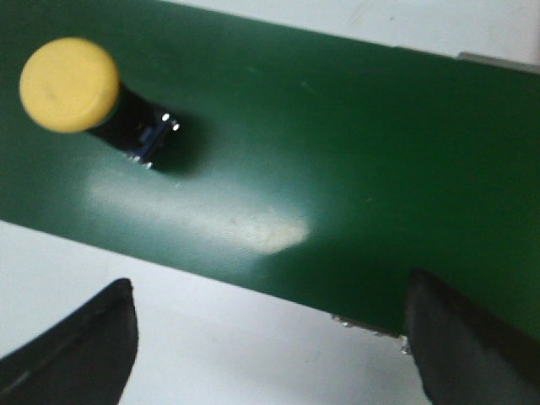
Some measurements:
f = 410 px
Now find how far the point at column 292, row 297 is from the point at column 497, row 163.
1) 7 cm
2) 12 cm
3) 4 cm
2

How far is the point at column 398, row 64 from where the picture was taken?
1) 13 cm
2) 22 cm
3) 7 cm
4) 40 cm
2

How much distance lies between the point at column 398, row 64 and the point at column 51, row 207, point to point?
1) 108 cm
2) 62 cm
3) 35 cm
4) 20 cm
4

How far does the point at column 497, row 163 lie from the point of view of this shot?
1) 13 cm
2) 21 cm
2

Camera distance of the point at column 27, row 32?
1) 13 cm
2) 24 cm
2

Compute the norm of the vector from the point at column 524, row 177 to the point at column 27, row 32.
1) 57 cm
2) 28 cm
2

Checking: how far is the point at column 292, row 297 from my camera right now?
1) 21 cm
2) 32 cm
1

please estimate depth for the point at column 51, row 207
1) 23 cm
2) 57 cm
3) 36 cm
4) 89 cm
1

